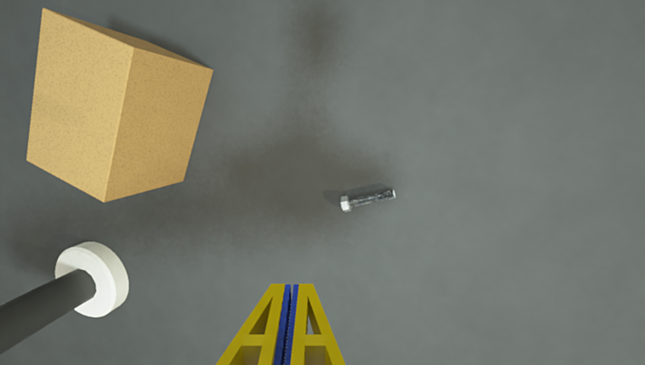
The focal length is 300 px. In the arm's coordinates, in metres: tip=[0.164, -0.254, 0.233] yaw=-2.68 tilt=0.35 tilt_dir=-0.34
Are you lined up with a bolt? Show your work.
Bolt: at (365, 199)
Spot straight below the gripper: (356, 190)
Error right in the image ≈ 0.009 m
Error up in the image ≈ -0.005 m
Image right, in the arm's axes = (cos(yaw), sin(yaw)) = (cos(-2.68), sin(-2.68)) = (-0.895, -0.445)
Image up, in the arm's axes = (-sin(yaw), cos(yaw)) = (0.445, -0.895)
Move = error right * image right + error up * image up = 0.009 * (-0.895, -0.445) + (-0.005) * (0.445, -0.895) = (-0.010, 0.000) m
Goal = tip + move = (0.164, -0.254) + (-0.010, 0.000) = (0.154, -0.254) m
Distance to move = sqrt((-0.010)^2 + 0.000^2) = 0.010 m
Lined up (within 0.02 m)? 0.010 < 0.02, so yes
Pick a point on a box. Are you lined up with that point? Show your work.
Box: at (112, 109)
Spot straight below the gripper: (356, 190)
Error right in the image ≈ -0.161 m
Error up in the image ≈ 0.069 m
Image right, in the arm's axes = (cos(yaw), sin(yaw)) = (cos(-2.68), sin(-2.68)) = (-0.895, -0.445)
Image up, in the arm's axes = (-sin(yaw), cos(yaw)) = (0.445, -0.895)
Move = error right * image right + error up * image up = -0.161 * (-0.895, -0.445) + 0.069 * (0.445, -0.895) = (0.175, 0.010) m
Goal = tip + move = (0.164, -0.254) + (0.175, 0.010) = (0.339, -0.244) m
Distance to move = sqrt(0.175^2 + 0.010^2) = 0.175 m
Lined up (within 0.02 m)? 0.175 >= 0.02, so no
